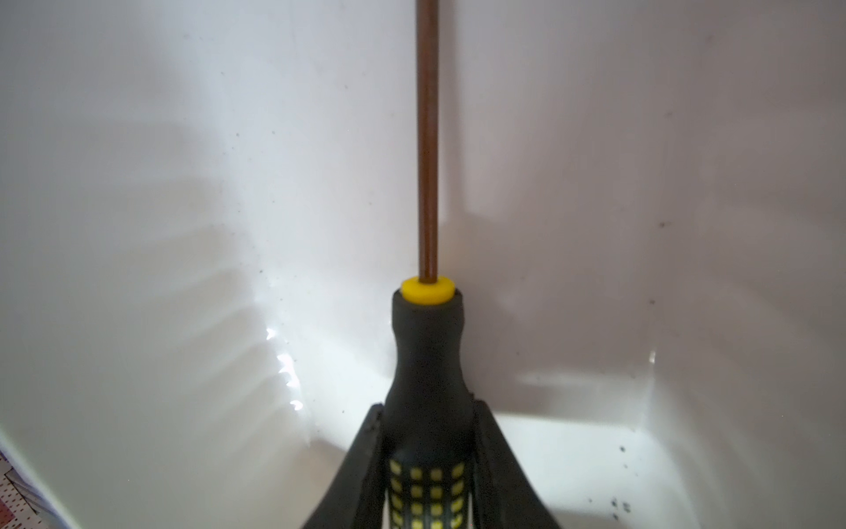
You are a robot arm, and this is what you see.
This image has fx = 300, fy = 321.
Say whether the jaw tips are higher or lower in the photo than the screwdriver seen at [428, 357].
lower
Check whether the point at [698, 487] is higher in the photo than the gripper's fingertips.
no
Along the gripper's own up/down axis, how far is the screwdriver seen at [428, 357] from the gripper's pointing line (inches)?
1.2 in up
